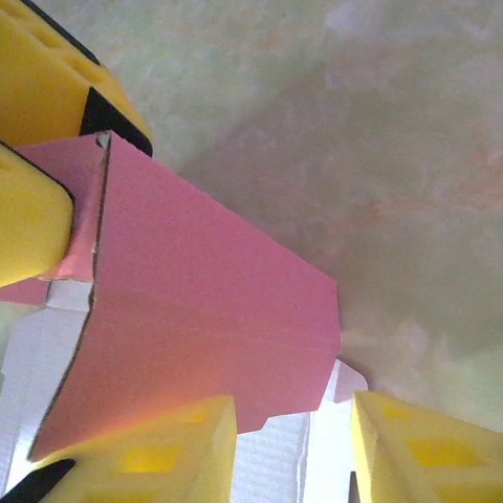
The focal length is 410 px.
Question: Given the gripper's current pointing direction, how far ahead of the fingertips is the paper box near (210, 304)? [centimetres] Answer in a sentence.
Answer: Projected onto the approach axis, the distance from the fingertips to the paper box near (210, 304) comes to 1.3 cm.

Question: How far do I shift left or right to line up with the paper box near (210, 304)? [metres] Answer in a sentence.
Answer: The left/right gap between the gripper fingers and the paper box near (210, 304) measures 0.019 m left.

